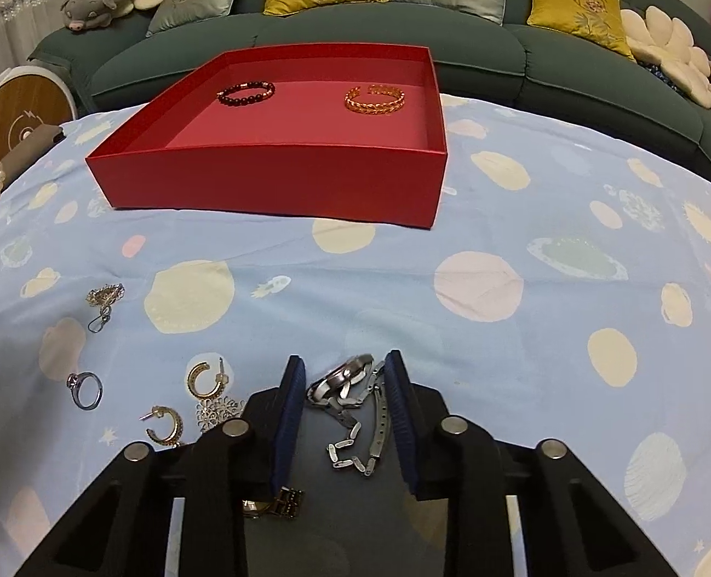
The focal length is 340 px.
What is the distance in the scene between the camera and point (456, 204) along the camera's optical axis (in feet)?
0.65

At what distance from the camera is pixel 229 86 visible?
0.33 meters

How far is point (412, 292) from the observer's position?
160mm

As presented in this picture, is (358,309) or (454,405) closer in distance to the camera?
(454,405)

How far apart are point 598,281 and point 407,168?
131 millimetres

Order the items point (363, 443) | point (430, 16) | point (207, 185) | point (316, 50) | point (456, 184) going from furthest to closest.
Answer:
point (430, 16) → point (316, 50) → point (456, 184) → point (207, 185) → point (363, 443)

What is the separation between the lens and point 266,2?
2.717ft

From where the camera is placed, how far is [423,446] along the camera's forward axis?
0.245 feet

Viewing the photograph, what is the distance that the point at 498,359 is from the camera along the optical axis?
0.14 metres

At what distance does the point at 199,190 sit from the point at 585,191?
27.9 cm

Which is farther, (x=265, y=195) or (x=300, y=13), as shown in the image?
(x=300, y=13)

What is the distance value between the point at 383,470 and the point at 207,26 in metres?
1.23

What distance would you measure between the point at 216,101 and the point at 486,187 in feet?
0.99

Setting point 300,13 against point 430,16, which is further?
point 300,13

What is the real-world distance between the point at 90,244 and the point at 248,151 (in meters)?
0.15

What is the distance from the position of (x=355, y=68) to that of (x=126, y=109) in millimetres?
331

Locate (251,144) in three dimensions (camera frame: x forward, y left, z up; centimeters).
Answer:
(15.4, 5.2, 7.3)

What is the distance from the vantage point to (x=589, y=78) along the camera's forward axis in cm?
58.0

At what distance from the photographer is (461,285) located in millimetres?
162

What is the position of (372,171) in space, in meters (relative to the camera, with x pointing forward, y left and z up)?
(0.159, -0.008, 0.058)

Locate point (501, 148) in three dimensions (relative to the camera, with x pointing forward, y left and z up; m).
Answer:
(0.240, -0.121, 0.113)

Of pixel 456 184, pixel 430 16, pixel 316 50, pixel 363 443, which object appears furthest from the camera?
pixel 430 16

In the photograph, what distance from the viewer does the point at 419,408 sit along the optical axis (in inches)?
3.47
